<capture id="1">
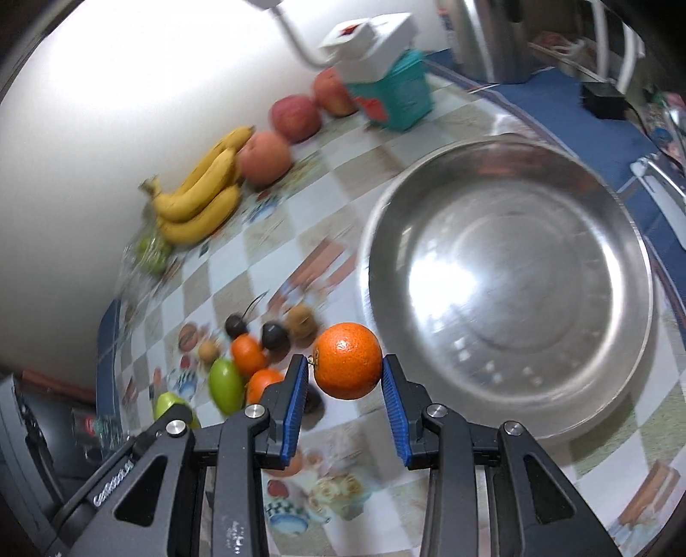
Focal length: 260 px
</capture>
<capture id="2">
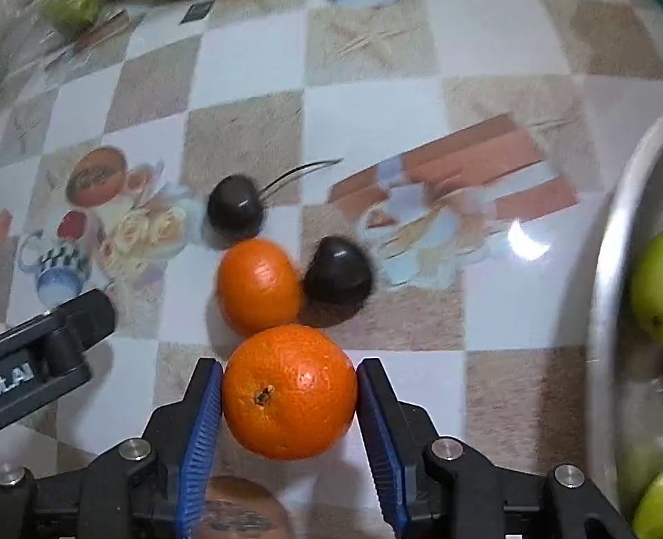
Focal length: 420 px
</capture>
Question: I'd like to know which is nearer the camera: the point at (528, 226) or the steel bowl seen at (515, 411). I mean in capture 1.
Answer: The steel bowl seen at (515, 411).

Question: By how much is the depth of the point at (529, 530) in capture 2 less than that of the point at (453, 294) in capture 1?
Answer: 116 mm.

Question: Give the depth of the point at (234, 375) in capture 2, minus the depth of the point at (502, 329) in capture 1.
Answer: -48 mm.

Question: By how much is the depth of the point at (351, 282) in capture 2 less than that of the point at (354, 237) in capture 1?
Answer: 87 mm.

